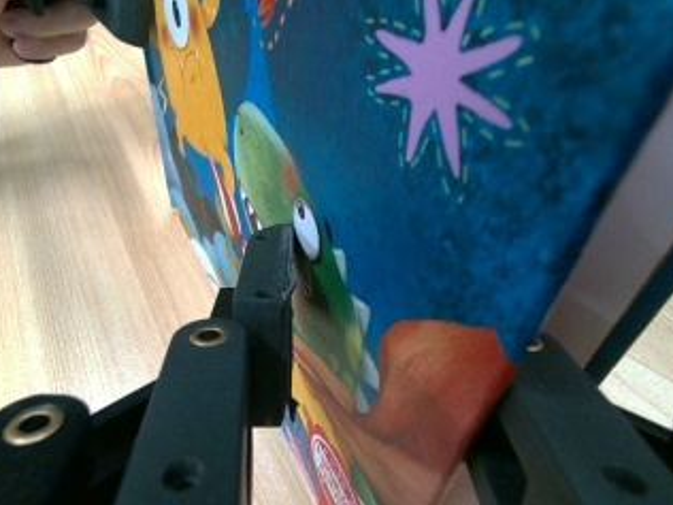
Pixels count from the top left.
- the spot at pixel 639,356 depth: 0.188 m
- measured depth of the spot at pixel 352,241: 0.078 m
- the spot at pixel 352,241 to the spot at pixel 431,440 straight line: 0.034 m
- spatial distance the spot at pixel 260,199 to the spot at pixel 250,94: 0.028 m
